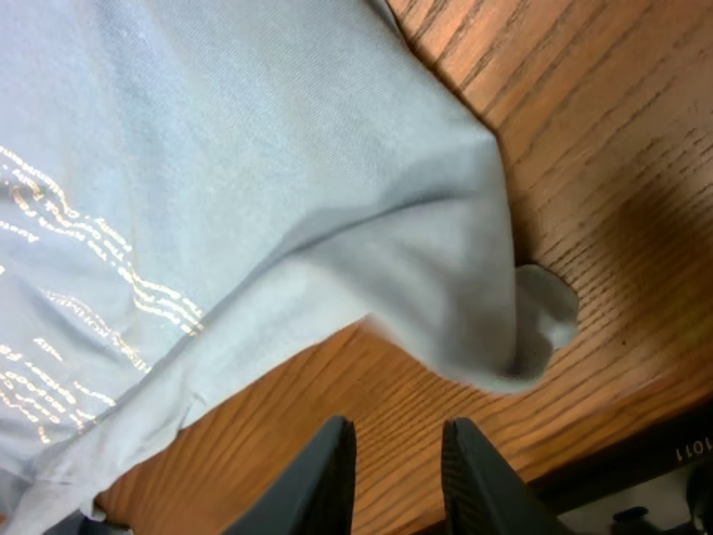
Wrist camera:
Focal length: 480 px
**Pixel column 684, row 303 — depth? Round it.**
17 centimetres

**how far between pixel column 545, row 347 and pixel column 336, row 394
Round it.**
12 centimetres

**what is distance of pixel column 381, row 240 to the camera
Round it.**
19 centimetres

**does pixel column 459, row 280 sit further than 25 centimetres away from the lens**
No

